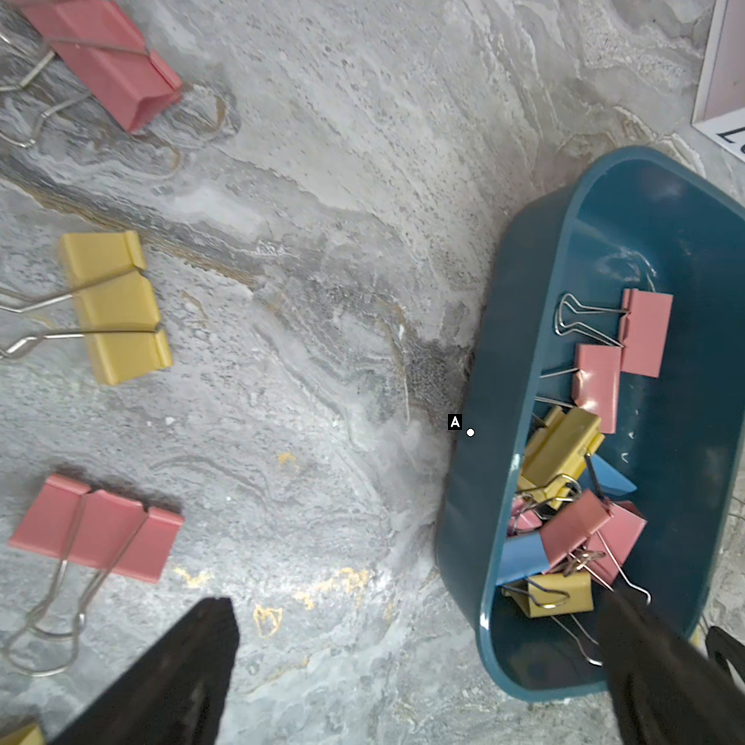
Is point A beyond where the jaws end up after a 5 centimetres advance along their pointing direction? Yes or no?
yes

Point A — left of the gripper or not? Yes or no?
no

